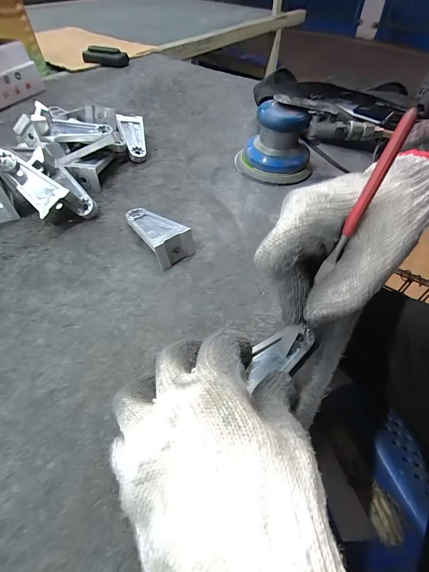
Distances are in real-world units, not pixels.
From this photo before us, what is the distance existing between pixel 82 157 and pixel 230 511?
1.403ft

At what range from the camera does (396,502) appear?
1.290 feet

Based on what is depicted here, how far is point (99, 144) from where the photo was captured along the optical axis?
0.378m

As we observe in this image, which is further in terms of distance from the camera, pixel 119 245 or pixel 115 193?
pixel 115 193

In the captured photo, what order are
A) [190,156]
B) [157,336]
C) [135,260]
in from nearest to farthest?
[157,336], [135,260], [190,156]

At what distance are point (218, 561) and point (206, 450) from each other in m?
0.037

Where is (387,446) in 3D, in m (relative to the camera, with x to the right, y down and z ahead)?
(0.265, 0.246, 0.421)

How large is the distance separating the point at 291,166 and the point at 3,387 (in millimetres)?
403

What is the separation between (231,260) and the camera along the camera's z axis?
1.001 ft

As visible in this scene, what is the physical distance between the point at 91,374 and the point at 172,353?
0.087 m

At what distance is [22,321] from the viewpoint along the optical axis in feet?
0.853

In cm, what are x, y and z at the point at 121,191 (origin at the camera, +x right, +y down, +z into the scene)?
(-12.7, -13.1, 38.3)

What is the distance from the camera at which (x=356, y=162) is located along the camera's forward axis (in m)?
0.455

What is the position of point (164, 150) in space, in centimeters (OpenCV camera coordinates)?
(-8.2, -22.2, 45.0)

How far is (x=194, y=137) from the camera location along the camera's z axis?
485 mm

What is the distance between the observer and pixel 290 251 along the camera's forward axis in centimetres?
16.5

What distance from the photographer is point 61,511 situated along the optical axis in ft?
0.586

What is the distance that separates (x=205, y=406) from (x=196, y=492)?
0.111 feet

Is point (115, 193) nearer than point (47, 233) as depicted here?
No

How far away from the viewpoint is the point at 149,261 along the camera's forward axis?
0.997ft

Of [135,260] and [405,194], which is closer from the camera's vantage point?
[405,194]

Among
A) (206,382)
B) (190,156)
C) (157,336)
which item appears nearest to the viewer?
(206,382)

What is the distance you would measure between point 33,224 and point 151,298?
0.626ft
